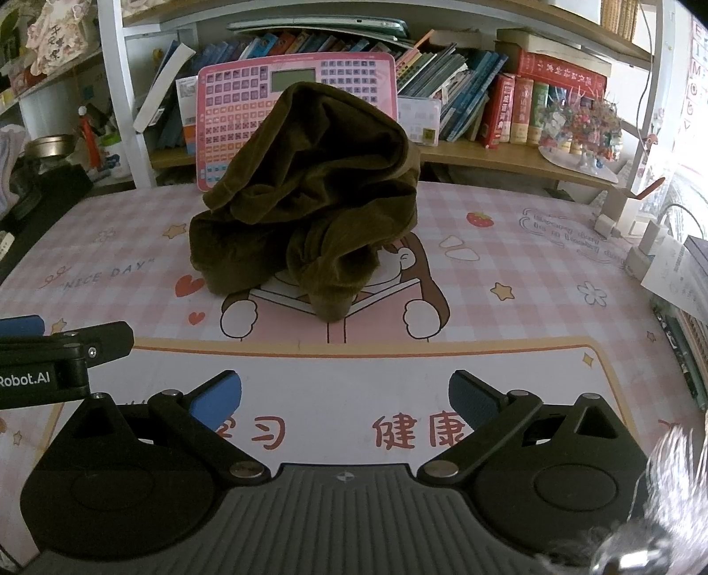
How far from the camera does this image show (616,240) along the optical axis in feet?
1.255

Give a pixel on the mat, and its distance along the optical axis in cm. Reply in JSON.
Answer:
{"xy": [531, 274], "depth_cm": 32.5}

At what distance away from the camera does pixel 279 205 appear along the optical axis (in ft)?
0.864

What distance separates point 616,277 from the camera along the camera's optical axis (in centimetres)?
32.1

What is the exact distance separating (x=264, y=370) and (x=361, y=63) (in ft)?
1.496

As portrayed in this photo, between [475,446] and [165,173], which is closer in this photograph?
[475,446]

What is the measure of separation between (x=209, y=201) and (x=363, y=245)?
125 millimetres

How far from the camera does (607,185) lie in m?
0.459

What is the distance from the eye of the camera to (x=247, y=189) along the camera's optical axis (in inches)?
9.61

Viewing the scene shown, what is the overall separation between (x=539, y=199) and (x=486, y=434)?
52.7cm

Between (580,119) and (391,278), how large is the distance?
47.5 cm

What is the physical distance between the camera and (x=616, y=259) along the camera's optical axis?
348 mm

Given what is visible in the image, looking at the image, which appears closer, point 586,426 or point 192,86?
point 586,426

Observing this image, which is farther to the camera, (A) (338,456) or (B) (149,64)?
(B) (149,64)

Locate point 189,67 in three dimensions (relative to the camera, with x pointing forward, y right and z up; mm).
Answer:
(423, -261, 390)

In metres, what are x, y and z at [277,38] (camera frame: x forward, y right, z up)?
(0.417, -0.106, 0.423)

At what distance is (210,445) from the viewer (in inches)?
2.47

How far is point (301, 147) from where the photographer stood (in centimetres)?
23.7
